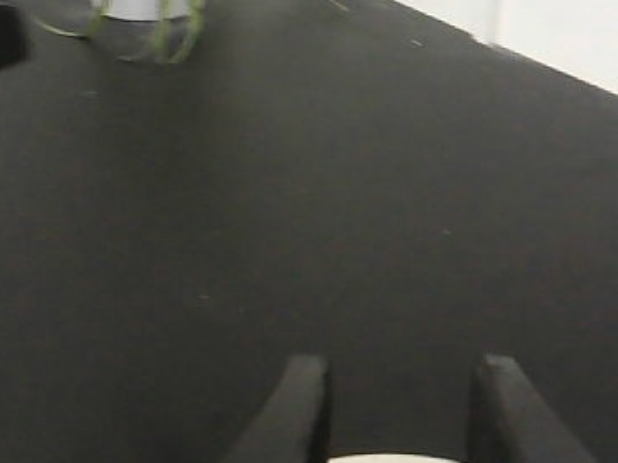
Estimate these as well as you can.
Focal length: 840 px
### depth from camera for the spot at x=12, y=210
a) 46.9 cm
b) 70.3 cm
b

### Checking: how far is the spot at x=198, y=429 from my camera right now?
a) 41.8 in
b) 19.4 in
b

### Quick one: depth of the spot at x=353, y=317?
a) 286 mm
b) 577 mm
b

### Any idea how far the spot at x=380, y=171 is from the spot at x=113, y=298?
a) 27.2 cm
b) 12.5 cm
a

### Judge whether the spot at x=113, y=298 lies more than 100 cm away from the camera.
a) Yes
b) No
b

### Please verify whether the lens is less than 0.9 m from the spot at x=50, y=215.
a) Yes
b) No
a

